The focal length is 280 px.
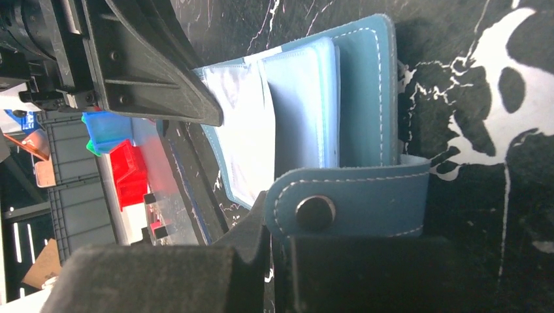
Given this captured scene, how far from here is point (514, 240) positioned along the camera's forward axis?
71 mm

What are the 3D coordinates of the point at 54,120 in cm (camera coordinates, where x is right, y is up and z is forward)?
(-187.7, 33.0, 235.7)

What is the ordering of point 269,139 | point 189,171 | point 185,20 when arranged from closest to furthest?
point 269,139
point 185,20
point 189,171

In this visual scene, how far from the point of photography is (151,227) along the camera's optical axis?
0.868 meters

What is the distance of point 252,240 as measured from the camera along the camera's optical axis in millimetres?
77

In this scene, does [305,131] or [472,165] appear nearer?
[472,165]

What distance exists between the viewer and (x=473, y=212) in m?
0.078

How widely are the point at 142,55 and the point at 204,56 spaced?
0.168ft

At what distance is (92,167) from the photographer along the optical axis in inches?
90.24

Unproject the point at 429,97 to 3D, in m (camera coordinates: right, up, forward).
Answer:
(0.044, 0.018, 0.081)

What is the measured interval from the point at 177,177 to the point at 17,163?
2904mm

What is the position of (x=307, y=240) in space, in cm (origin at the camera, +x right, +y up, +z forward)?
(0.4, -1.0, 3.6)

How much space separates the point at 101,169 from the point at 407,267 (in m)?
2.686

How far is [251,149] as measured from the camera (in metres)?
0.168

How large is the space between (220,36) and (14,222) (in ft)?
9.816

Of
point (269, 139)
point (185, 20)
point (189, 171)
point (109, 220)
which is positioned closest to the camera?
point (269, 139)

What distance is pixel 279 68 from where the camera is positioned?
4.71 inches

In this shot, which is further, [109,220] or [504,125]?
[109,220]

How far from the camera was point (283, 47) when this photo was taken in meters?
0.124

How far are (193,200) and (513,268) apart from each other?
1.159ft

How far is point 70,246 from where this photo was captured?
1.964 m

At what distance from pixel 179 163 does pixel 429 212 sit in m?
0.365

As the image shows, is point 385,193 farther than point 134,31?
No
